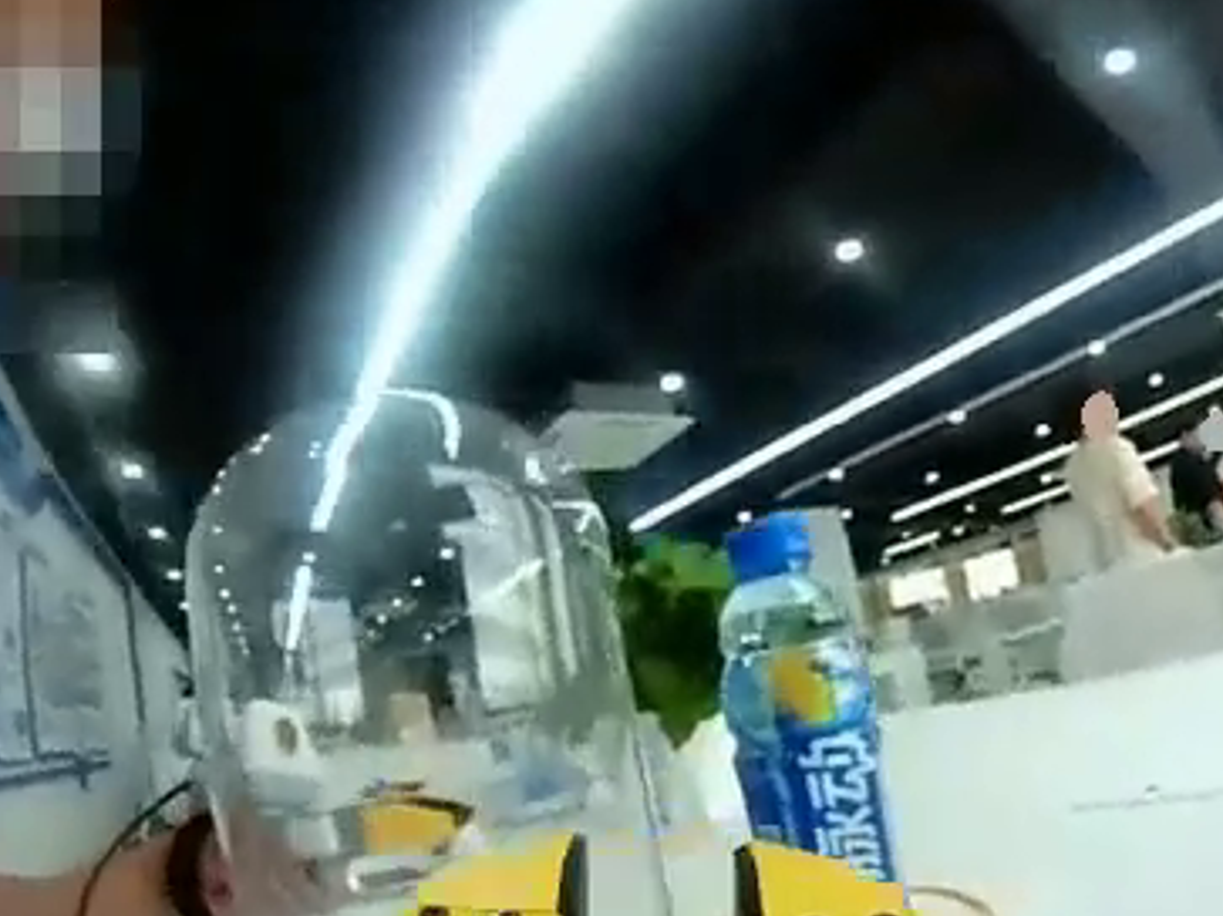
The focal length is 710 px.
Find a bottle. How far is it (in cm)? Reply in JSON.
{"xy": [803, 722], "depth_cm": 28.3}
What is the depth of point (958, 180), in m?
2.769
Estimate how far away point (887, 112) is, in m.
2.417
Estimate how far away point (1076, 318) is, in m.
3.854
